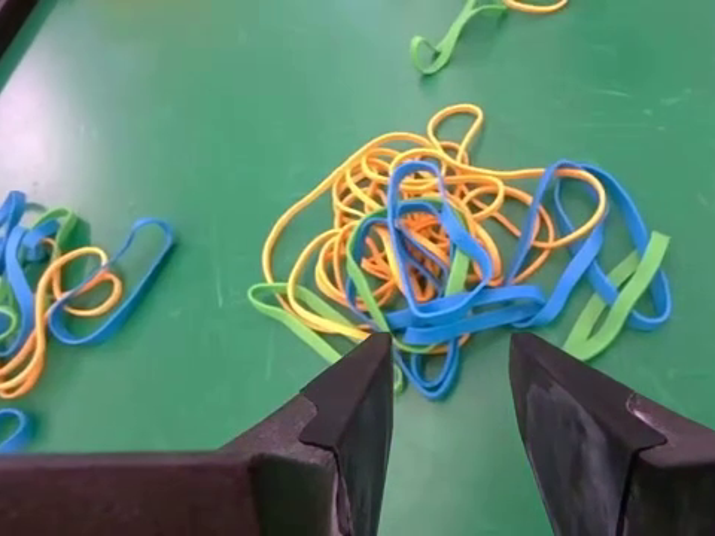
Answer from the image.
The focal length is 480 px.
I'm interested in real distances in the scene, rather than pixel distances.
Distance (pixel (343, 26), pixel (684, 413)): 28.2 cm
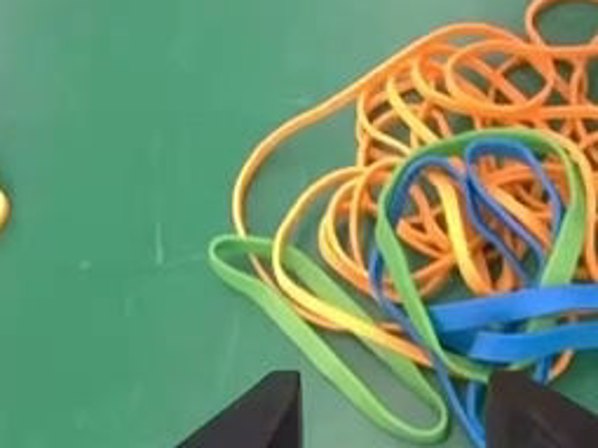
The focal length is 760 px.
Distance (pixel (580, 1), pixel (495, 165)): 8.2 cm
